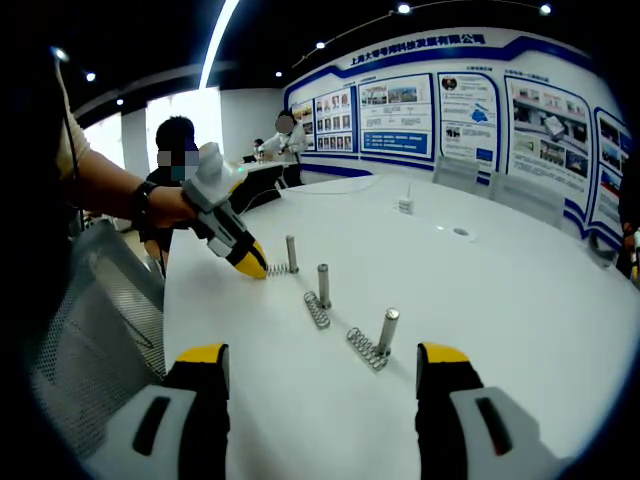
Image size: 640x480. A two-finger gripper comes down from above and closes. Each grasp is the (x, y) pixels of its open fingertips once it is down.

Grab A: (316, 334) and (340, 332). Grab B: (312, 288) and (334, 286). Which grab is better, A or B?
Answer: B

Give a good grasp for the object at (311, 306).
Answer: [[302, 287], [341, 297]]

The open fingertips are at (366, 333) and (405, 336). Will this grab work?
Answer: Yes

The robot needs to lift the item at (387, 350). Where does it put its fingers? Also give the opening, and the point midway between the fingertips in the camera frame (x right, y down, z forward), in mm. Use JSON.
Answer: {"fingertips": [[368, 341], [403, 343]], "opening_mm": 33, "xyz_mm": [56, 84, 166]}

